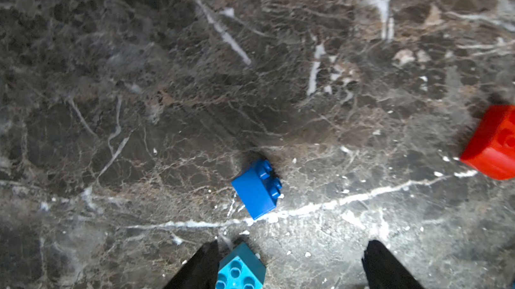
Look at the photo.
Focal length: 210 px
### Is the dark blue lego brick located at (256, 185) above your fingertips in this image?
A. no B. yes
B

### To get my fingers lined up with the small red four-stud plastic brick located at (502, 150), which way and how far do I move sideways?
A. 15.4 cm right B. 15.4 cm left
A

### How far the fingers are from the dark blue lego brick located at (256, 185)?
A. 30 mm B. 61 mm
B

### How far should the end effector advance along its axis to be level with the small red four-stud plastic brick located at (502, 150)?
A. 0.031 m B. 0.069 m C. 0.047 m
B

